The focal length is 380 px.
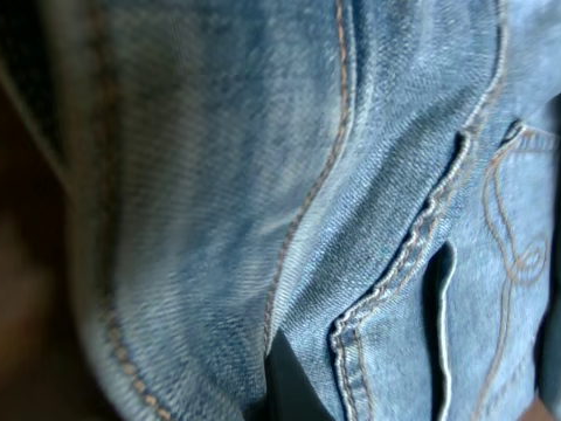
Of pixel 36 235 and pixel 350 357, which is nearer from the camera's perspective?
pixel 36 235

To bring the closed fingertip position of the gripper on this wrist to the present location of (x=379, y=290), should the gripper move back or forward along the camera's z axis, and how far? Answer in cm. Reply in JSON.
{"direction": "forward", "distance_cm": 3.8}

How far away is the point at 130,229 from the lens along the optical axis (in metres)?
0.074

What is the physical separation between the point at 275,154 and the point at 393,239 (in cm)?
6.1

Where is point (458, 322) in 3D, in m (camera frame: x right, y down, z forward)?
(0.077, 0.048, 0.171)

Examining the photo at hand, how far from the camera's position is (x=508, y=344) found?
0.202m

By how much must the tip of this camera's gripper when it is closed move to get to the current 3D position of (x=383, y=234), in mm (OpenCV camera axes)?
(44, -26, 35)

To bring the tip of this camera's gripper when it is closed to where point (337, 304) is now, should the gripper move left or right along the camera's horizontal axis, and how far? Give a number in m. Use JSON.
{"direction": "right", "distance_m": 0.027}

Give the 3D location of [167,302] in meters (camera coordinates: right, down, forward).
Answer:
(-0.024, 0.020, 0.080)

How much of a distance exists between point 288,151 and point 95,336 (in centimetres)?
5.9

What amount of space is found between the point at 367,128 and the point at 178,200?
6.3 centimetres

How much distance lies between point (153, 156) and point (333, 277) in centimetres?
7.1

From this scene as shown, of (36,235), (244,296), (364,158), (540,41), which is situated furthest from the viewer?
(540,41)

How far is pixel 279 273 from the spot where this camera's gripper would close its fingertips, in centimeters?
2.1

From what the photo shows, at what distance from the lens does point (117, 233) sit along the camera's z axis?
0.073m

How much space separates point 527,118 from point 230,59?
0.495 ft

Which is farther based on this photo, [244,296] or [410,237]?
[410,237]

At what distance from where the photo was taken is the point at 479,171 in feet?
0.523

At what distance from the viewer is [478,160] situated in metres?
0.158

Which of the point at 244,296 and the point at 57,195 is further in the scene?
the point at 244,296

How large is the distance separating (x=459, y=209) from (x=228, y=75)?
4.50 inches

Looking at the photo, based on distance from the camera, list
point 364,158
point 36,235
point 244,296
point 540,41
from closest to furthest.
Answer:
1. point 36,235
2. point 244,296
3. point 364,158
4. point 540,41

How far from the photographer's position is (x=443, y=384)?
0.581ft

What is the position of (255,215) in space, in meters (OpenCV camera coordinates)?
(-0.006, 0.001, 0.091)

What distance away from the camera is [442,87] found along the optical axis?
0.443 ft

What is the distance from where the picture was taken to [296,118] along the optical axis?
0.092m

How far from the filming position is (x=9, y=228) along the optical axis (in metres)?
0.065
